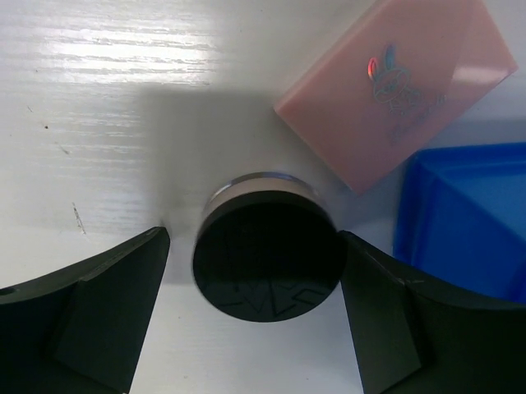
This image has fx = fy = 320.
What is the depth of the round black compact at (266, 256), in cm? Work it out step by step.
Real span ≈ 6.7 cm
Edge pixels: (223, 187), (302, 314)
Span in pixels = √((302 - 223)² + (314 - 187)²) = 150 px
Depth = focal length · real span / span in pixels = 320 · 6.7 / 150 = 14.3 cm
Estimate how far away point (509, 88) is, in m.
0.129
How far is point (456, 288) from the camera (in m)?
0.081
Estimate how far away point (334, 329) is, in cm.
19.0
